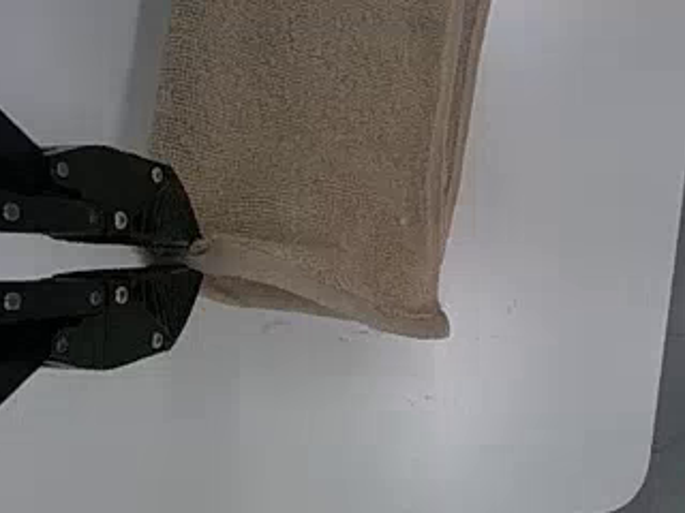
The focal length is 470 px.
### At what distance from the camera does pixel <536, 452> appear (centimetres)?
32.0 cm

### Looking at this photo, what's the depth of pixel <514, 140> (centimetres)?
29.6 cm

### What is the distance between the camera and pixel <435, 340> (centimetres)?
28.5 cm

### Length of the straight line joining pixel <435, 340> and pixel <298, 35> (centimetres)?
18.7 cm

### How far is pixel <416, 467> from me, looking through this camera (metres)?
0.286 m

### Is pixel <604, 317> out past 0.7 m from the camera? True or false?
False

